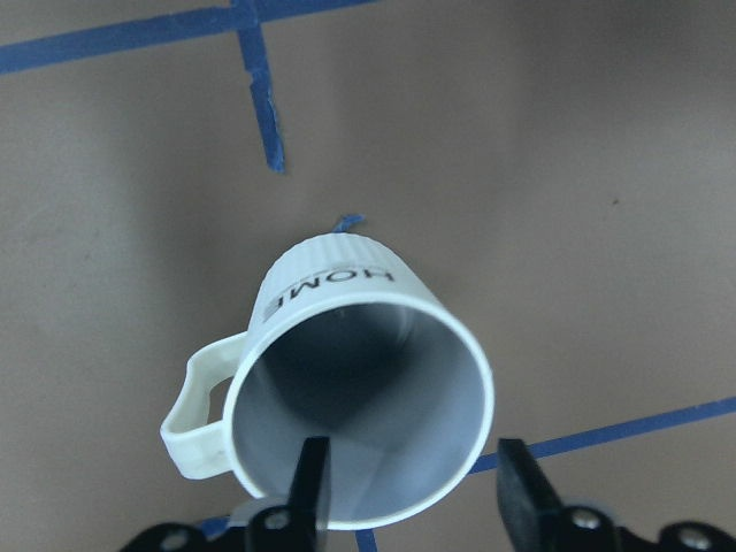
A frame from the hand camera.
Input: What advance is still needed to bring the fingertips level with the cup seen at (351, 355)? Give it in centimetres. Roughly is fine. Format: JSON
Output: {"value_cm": 10}
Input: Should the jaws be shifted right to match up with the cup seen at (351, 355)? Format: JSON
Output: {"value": false}
